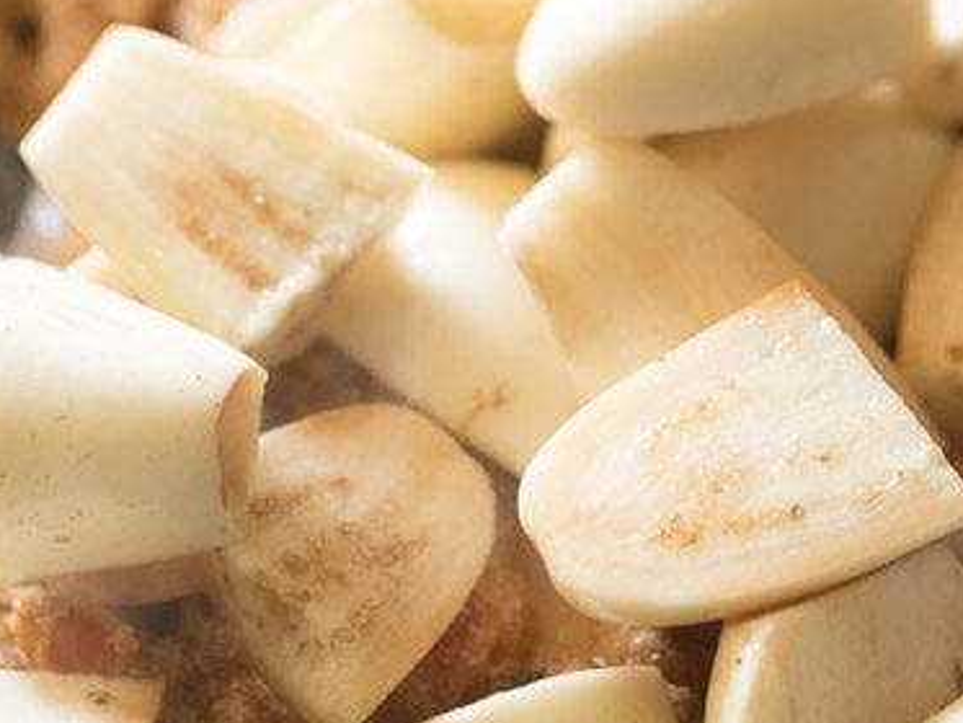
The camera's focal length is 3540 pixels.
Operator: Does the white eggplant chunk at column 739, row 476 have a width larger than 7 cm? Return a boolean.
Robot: false
